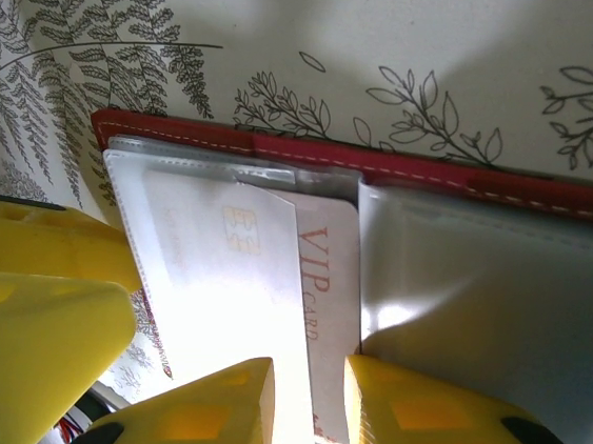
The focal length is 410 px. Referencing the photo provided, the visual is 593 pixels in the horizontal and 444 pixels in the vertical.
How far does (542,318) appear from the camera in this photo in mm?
63

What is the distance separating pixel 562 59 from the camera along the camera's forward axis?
5.1 cm

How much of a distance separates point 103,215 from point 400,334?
0.11m

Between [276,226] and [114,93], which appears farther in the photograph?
[114,93]

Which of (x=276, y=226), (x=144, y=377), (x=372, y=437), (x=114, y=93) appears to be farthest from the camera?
(x=144, y=377)

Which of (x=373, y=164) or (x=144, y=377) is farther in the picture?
(x=144, y=377)

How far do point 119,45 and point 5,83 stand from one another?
0.07 m

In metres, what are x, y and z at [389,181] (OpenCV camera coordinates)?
(0.016, -0.007, 0.070)

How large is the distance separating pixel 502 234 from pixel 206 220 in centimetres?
6.4

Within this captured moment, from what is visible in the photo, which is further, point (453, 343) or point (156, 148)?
point (156, 148)

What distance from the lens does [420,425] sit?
0.224ft

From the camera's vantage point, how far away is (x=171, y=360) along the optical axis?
0.14 metres

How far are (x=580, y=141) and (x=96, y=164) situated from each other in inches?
5.05

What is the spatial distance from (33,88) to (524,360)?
154mm

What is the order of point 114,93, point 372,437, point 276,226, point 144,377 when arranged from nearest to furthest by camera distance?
point 372,437
point 276,226
point 114,93
point 144,377

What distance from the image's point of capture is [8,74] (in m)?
0.14

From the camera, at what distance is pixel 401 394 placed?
2.82 inches

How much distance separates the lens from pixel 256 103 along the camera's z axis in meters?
0.08

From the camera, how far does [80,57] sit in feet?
0.36

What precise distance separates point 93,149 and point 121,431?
9.3 cm

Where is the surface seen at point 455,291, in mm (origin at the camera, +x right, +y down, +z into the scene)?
(27, 12, 69)

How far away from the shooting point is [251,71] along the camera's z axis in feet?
0.26

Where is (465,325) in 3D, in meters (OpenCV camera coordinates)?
(0.030, 0.018, 0.071)
